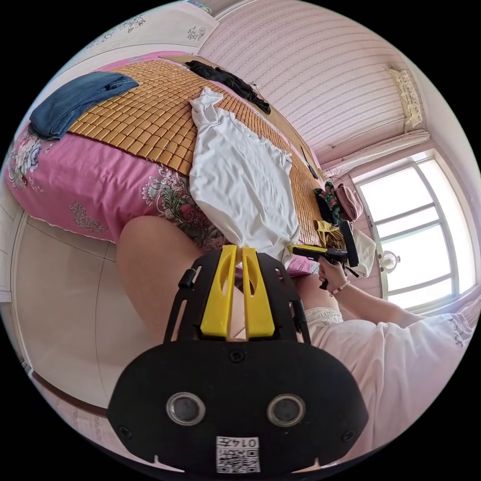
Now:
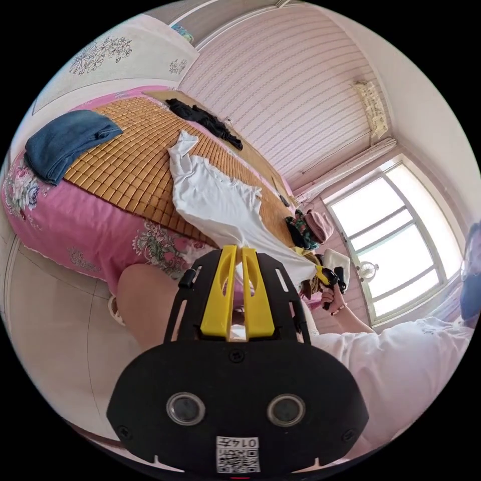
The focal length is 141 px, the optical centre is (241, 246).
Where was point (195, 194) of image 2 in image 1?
[223, 142]
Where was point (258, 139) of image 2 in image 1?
[286, 107]
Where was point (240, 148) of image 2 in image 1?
[267, 112]
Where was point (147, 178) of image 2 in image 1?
[165, 124]
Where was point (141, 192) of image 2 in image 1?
[156, 137]
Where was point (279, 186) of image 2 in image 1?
[308, 156]
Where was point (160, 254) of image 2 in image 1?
[176, 206]
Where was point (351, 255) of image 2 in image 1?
[375, 241]
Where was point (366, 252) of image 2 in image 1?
[389, 241]
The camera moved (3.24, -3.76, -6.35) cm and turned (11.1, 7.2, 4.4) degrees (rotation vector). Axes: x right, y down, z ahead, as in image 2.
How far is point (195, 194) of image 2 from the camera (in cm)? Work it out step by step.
Match in image 1: (223, 142)
Lens distortion: too large to triangulate
Depth ≈ 42.7 cm
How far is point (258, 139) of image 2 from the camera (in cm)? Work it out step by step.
Match in image 1: (286, 107)
Lens distortion: too large to triangulate
Depth ≈ 163.3 cm
